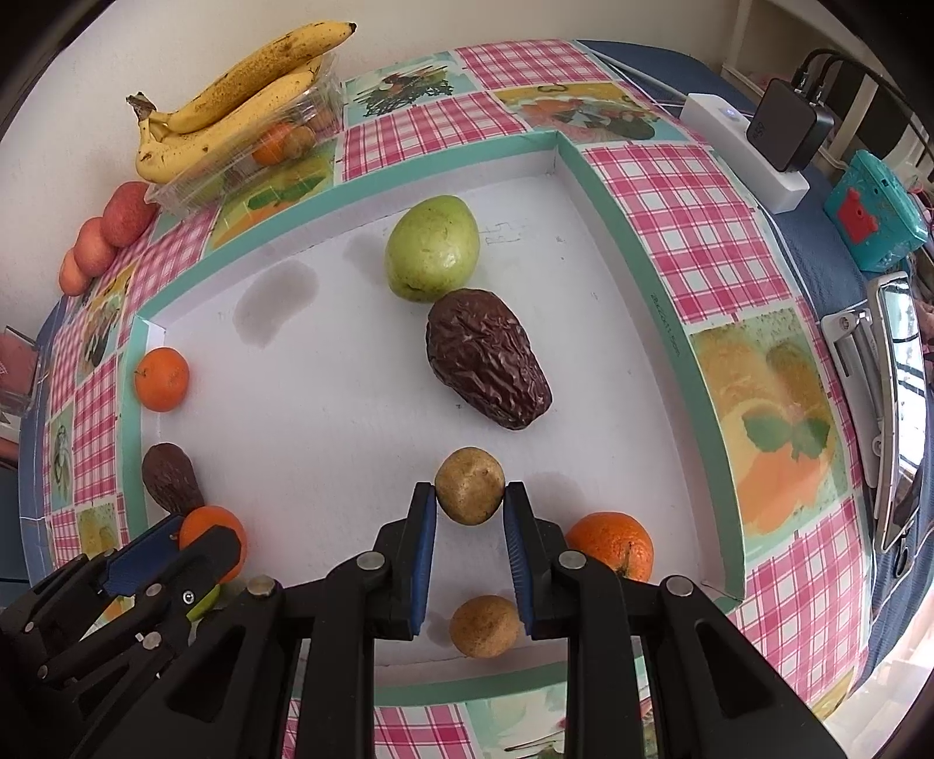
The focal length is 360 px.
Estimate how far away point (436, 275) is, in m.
0.131
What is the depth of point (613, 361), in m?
0.143
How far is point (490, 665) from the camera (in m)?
0.118
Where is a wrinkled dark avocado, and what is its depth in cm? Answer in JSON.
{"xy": [481, 354], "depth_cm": 12.0}
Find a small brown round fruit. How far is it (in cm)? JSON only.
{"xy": [484, 626], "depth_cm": 10.8}
